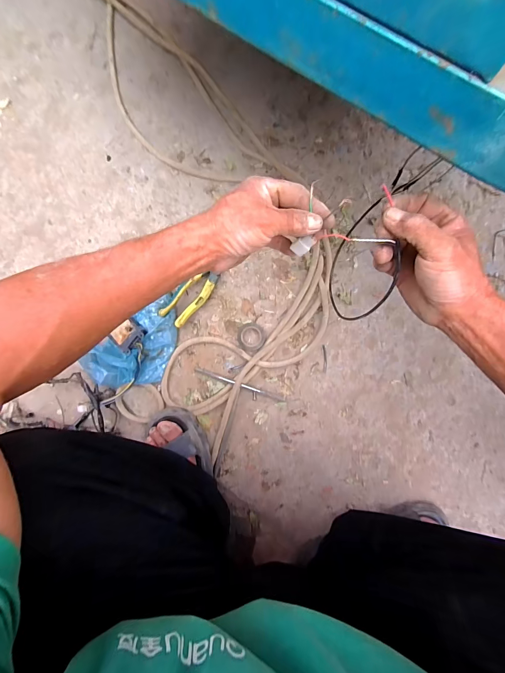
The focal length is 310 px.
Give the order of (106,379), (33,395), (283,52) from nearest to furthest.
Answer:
1. (283,52)
2. (106,379)
3. (33,395)

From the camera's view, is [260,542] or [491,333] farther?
[260,542]

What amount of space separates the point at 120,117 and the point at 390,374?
74.4 centimetres

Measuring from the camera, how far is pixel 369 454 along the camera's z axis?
1.928ft

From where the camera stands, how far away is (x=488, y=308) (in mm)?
265

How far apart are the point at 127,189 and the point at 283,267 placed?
1.181ft

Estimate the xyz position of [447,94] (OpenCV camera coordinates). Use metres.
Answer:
(0.130, -0.161, 0.205)

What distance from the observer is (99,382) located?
572mm

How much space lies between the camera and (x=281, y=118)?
2.013ft

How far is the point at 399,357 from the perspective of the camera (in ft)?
1.94

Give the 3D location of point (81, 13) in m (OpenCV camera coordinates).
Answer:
(-0.357, -0.674, 0.645)

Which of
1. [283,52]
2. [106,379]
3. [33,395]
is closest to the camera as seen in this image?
[283,52]

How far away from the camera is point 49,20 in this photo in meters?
0.65

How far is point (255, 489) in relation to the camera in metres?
0.60

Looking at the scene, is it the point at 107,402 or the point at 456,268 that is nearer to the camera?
the point at 456,268

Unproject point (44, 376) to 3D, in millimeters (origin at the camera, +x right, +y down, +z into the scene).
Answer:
(-170, 33, 252)

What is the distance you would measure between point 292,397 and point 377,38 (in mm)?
504

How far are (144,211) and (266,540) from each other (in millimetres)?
692

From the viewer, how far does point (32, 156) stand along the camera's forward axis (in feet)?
2.13

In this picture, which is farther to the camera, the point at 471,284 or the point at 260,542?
the point at 260,542

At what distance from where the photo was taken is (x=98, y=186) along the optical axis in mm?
639

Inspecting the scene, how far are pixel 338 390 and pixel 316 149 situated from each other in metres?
0.47

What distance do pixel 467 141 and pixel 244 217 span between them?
0.561ft
